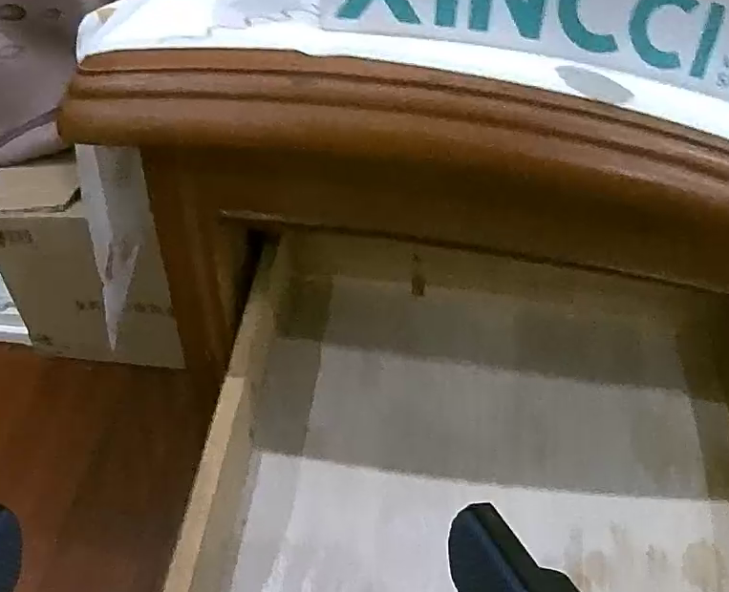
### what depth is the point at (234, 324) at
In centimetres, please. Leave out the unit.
33.0

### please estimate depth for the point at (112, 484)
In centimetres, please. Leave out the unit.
56.3

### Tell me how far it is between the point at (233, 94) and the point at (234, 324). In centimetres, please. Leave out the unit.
16.8

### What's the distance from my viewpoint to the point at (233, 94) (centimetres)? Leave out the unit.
18.9

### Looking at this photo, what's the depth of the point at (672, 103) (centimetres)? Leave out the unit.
20.3

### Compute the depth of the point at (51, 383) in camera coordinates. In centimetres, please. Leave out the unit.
64.3

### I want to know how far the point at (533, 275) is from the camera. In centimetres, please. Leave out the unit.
41.3

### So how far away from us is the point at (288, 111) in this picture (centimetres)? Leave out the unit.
18.9

